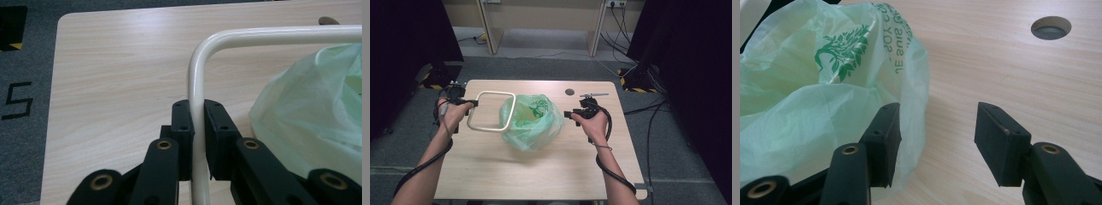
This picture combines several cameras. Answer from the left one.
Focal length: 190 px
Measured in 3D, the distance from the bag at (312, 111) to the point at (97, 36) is 335 millimetres.
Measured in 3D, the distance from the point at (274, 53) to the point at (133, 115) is 283 millimetres.
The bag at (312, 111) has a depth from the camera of 139 millimetres.
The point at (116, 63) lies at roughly 306 millimetres from the camera.
